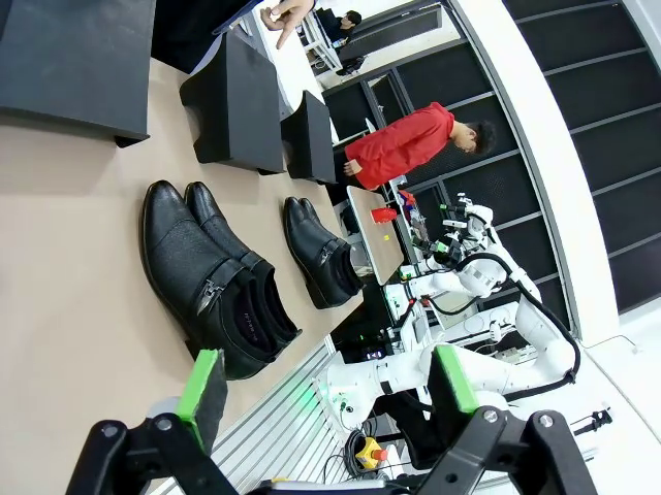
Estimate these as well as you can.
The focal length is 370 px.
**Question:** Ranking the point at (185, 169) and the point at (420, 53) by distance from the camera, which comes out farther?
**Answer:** the point at (420, 53)

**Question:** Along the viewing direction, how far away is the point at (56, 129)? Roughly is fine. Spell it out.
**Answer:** three hundred thirty-two millimetres

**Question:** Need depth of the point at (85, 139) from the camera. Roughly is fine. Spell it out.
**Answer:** three hundred seventy-five millimetres

